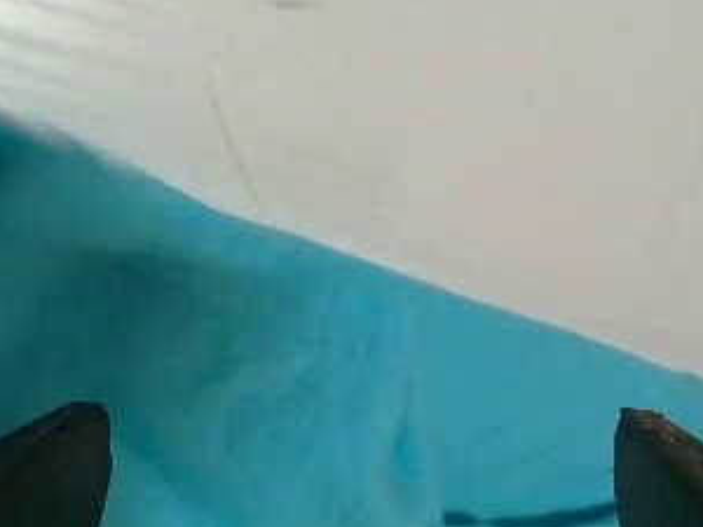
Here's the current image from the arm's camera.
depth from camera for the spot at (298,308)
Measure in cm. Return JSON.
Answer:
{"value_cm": 22.7}
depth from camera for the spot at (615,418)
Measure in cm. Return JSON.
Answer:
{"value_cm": 37.0}
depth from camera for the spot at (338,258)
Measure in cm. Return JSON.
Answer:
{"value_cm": 24.3}
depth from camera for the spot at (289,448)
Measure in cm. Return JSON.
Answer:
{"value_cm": 23.5}
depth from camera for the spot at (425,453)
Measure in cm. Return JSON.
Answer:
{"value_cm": 27.8}
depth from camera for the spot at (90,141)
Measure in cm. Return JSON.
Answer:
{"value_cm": 19.2}
